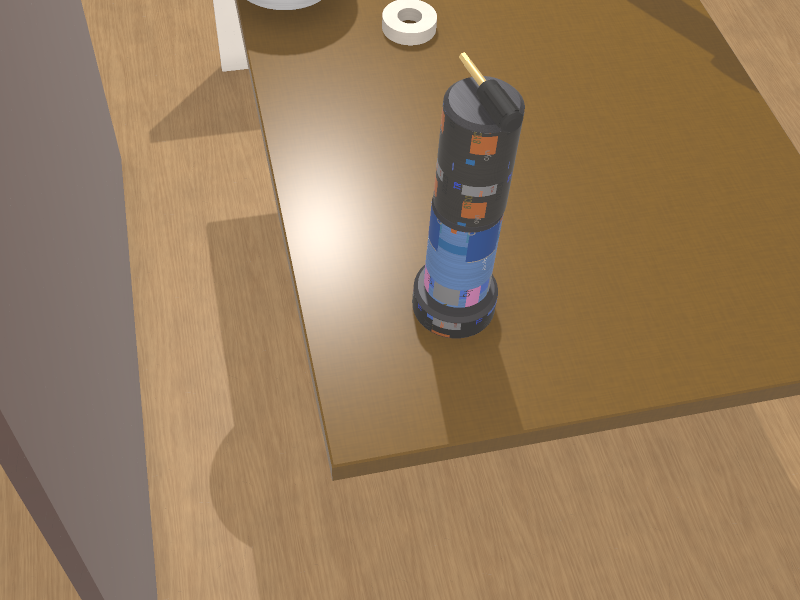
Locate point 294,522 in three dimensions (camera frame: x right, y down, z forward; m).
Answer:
(-0.163, 0.343, 1.525)

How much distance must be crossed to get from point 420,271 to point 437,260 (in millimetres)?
77

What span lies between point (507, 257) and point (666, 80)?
0.368 m

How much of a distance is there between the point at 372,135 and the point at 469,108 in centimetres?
38.7

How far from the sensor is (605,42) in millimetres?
1284

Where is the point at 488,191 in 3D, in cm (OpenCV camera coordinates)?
(7.5, -9.1, 83.3)

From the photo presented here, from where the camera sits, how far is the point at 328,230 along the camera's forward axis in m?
1.071

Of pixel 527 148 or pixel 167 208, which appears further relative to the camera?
pixel 167 208

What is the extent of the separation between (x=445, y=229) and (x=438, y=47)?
45.9 centimetres

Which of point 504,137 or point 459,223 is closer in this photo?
point 504,137

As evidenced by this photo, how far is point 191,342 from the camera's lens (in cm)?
171.5

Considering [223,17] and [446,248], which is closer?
[446,248]

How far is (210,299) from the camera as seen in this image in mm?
1772

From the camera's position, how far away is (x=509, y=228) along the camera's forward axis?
1.084 meters

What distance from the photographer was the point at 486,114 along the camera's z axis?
78.4 centimetres

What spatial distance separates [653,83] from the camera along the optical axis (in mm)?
1239

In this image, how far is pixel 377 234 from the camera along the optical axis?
1.071 meters

